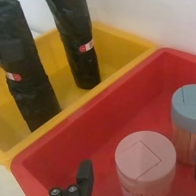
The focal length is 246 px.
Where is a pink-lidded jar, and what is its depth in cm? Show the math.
Pixel: (145, 164)
Opposite edges: (117, 172), (175, 172)
Apparent span = 175 - 117 = 58 px
Actual span ≈ 4.5 cm
Distance = focal length * actual span / apparent span = 246 * 4.5 / 58 = 19.1 cm
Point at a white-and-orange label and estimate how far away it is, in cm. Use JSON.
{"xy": [11, 76], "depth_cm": 26.8}
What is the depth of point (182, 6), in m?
0.30
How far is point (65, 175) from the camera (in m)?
0.27
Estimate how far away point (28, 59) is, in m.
0.26
